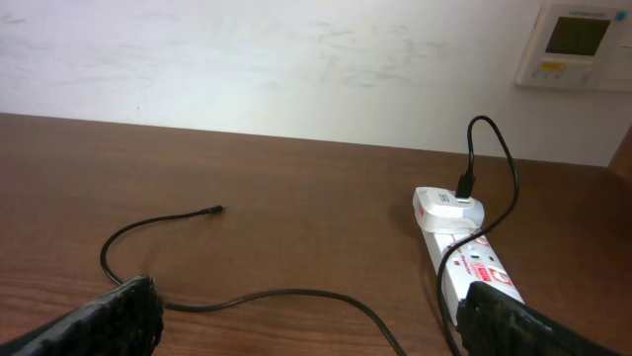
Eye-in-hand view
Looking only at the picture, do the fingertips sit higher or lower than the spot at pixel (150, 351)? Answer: higher
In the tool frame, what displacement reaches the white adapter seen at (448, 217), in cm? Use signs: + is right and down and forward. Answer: [+14.4, +11.1, +22.5]
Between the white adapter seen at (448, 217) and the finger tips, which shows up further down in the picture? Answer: the finger tips
